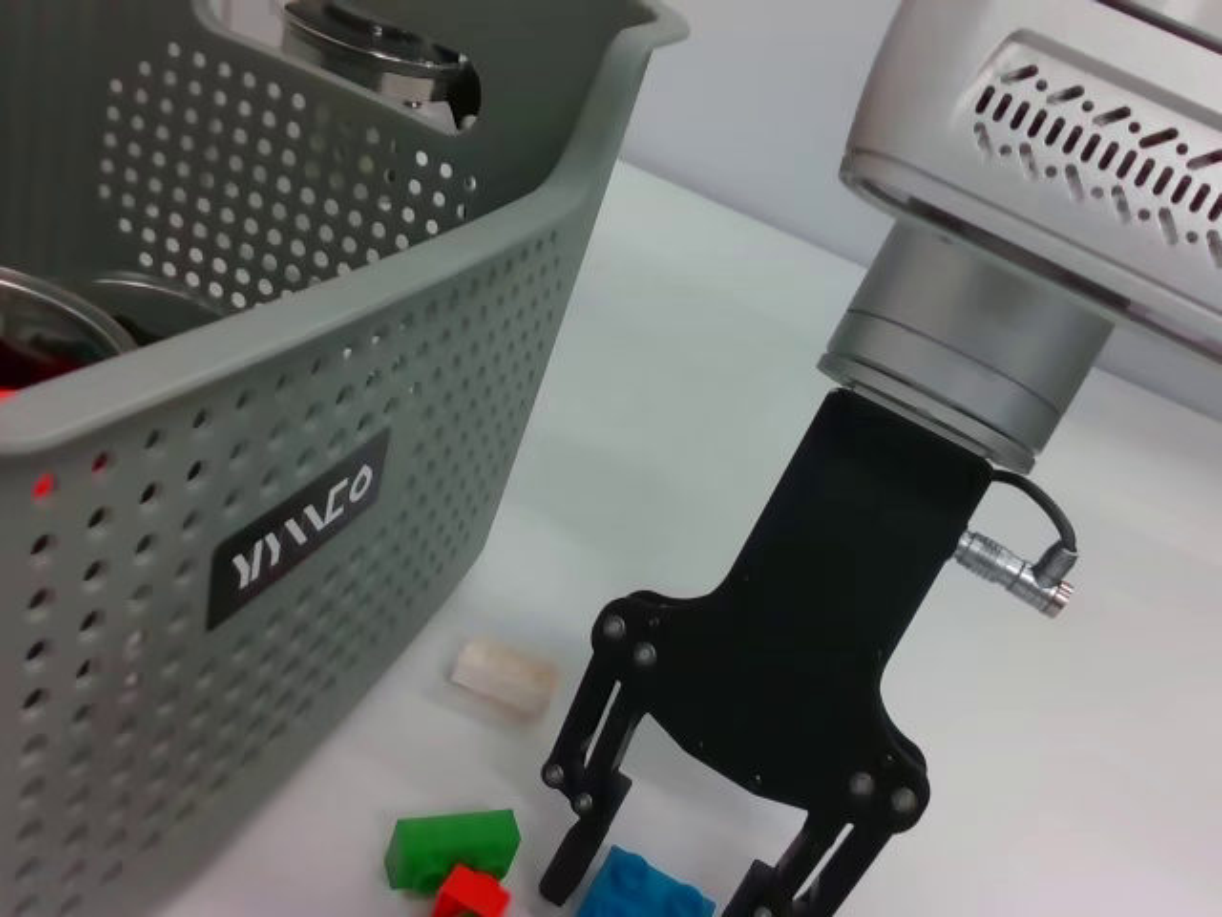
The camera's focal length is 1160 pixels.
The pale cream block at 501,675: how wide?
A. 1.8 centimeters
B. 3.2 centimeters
A

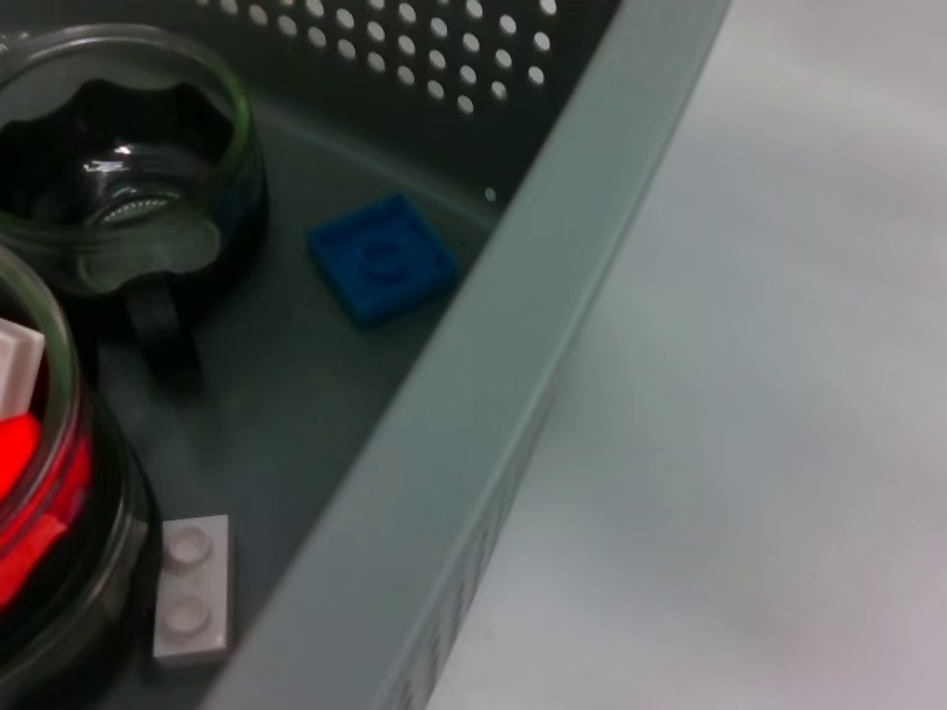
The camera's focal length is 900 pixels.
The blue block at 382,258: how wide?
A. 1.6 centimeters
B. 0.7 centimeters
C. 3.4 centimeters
C

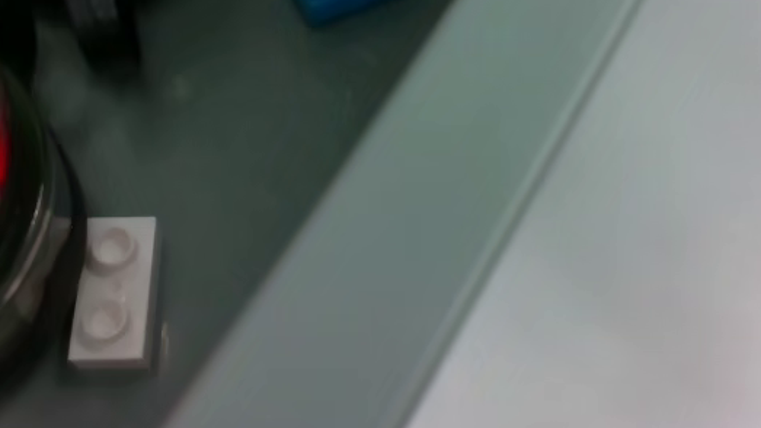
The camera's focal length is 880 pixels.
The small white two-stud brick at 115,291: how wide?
1.7 centimeters

